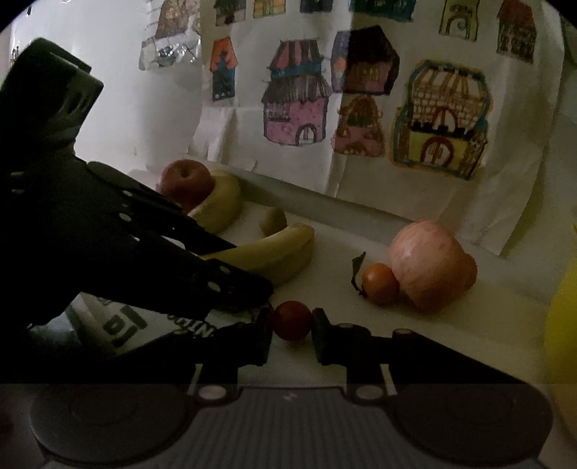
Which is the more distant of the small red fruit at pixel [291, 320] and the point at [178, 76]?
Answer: The point at [178, 76] lies farther out.
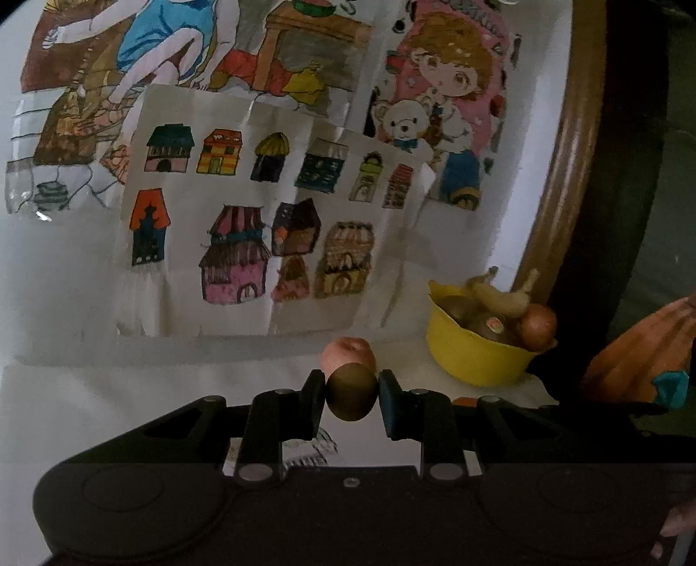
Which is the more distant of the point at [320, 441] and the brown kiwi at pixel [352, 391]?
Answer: The point at [320, 441] lies farther out.
